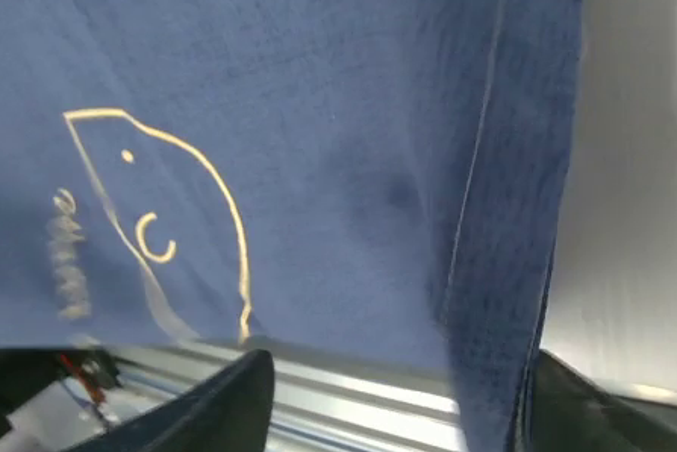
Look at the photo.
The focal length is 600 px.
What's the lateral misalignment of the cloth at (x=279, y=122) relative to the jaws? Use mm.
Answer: left 49
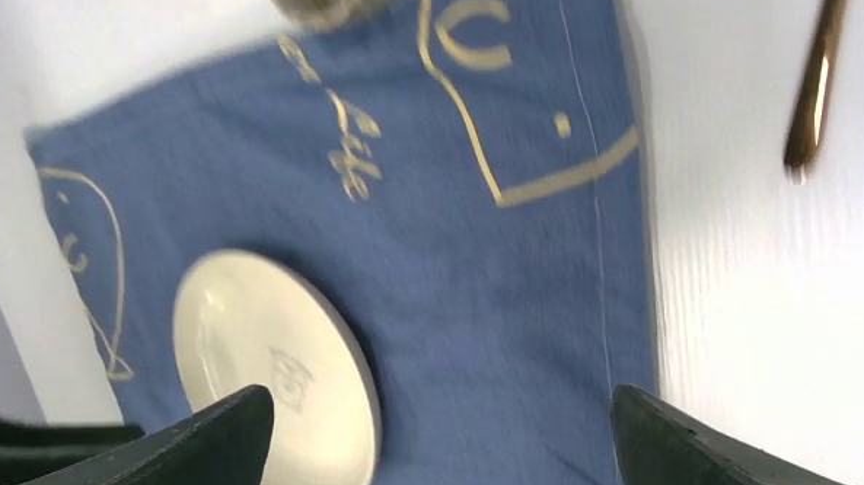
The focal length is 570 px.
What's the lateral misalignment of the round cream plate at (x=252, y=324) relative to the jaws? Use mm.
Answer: left 141
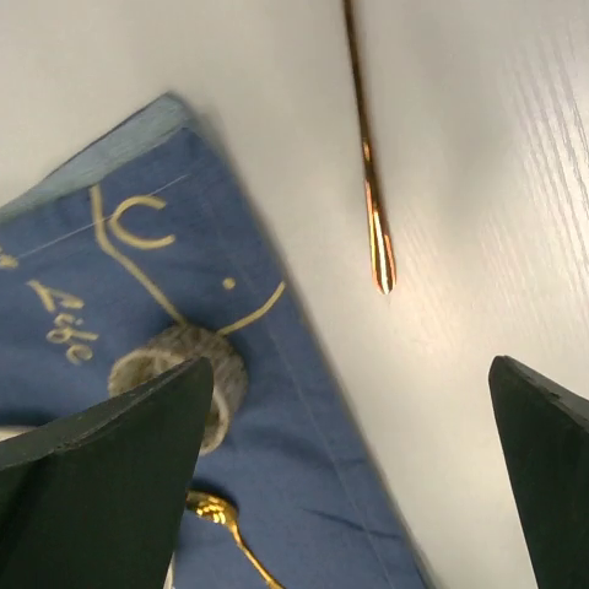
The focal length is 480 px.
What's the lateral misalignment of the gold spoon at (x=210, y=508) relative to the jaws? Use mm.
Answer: left 103
